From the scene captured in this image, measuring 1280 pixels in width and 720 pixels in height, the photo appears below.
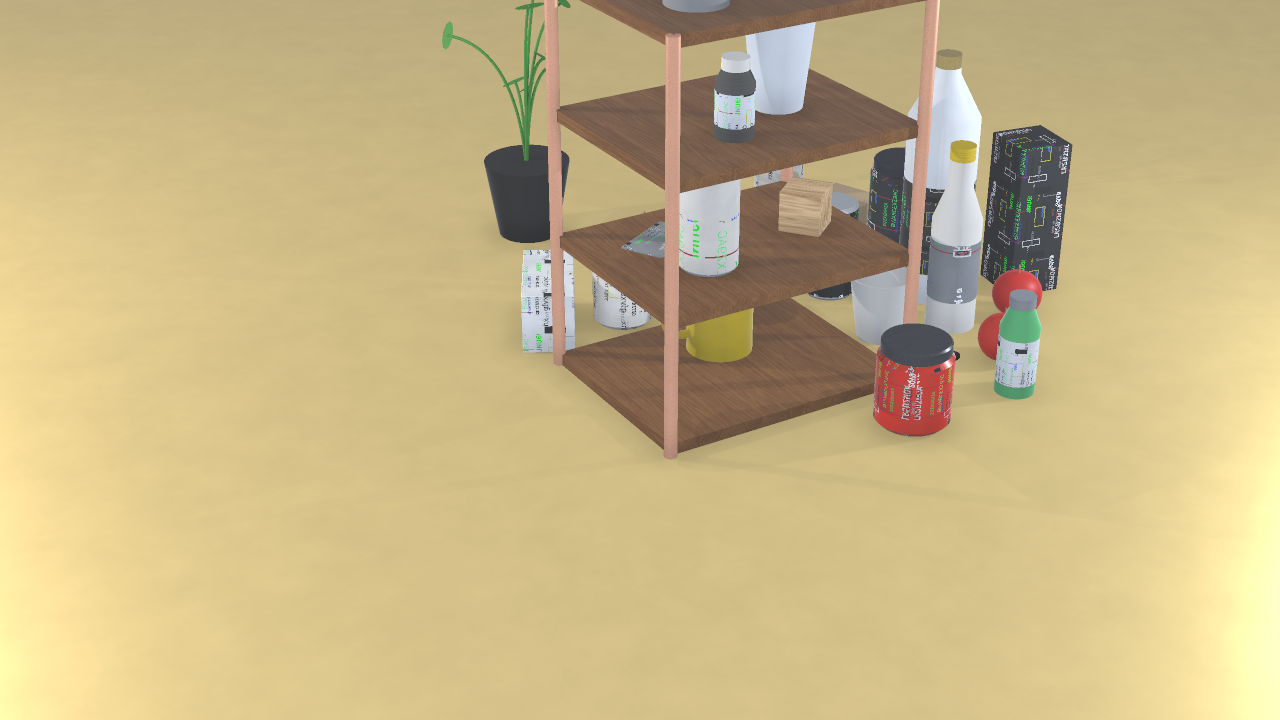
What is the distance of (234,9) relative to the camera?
341.5cm

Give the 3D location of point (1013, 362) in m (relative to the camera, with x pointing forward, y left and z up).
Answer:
(2.092, -0.417, -0.003)

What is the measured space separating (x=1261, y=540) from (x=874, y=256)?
505 mm

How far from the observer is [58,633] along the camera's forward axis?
1723mm

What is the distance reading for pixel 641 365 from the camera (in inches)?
84.92

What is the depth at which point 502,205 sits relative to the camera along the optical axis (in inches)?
97.35

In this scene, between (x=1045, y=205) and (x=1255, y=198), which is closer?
(x=1045, y=205)

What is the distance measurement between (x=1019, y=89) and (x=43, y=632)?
1875 mm

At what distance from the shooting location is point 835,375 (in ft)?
7.003

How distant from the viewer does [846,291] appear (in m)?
2.336

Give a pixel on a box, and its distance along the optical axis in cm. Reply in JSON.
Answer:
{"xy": [542, 301], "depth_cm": 218.4}

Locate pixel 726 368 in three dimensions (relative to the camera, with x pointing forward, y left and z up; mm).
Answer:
(2150, -99, -10)

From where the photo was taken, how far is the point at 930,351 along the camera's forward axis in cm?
199.8

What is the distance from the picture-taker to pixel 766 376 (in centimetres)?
213.3

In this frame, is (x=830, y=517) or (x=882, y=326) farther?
(x=882, y=326)

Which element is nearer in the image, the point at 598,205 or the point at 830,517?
the point at 830,517

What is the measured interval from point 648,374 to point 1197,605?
0.673m

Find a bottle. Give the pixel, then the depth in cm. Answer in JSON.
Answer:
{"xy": [955, 247], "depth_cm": 220.4}

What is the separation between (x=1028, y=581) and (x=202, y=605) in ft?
2.572
